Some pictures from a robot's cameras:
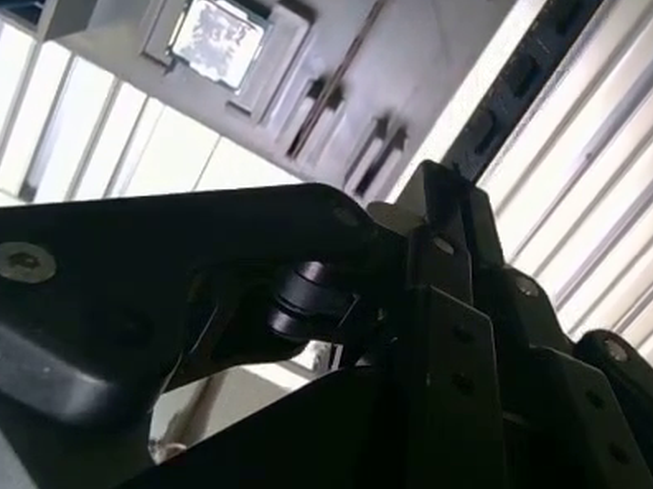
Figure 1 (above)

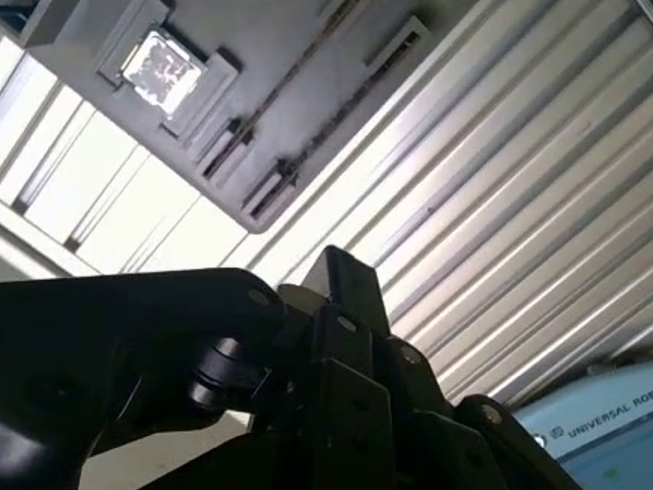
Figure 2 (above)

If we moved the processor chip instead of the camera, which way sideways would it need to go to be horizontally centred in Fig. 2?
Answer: right
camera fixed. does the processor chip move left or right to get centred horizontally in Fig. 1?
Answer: right
